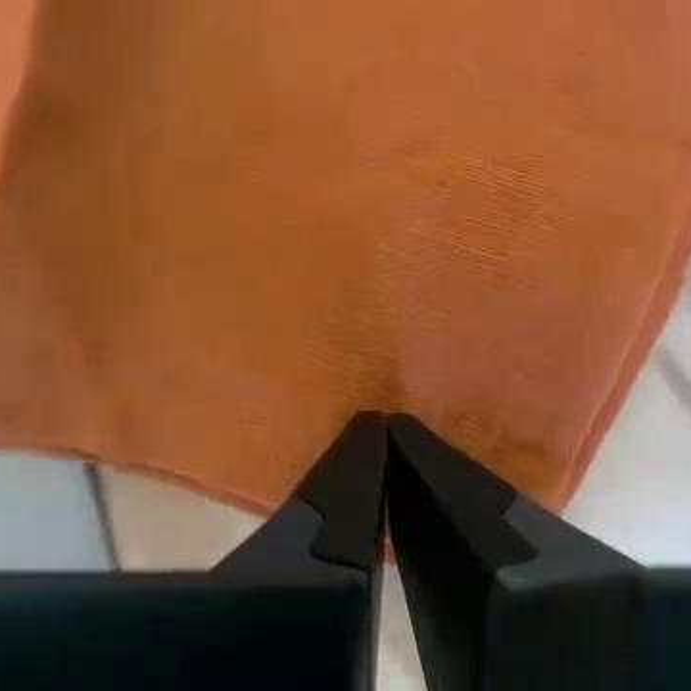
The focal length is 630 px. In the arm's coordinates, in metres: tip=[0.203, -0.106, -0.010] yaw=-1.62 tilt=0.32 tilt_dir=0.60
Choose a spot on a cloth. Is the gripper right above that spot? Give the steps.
Cloth: pixel (177, 227)
Where the gripper would land: (389, 440)
Gap right in the image: about -0.039 m
Gap up in the image: about 0.038 m
Image right, in the arm's axes = (cos(yaw), sin(yaw)) = (cos(-1.62), sin(-1.62)) = (-0.049, -0.999)
Image up, in the arm's axes = (-sin(yaw), cos(yaw)) = (0.999, -0.049)
Move = gap right * image right + gap up * image up = -0.039 * (-0.049, -0.999) + 0.038 * (0.999, -0.049) = (0.040, 0.037) m
Target = tip + move = (0.203, -0.106) + (0.040, 0.037) = (0.243, -0.069) m
Length of the move = sqrt(0.040^2 + 0.037^2) = 0.054 m
Lined up (within 0.02 m)? 0.054 >= 0.02, so no
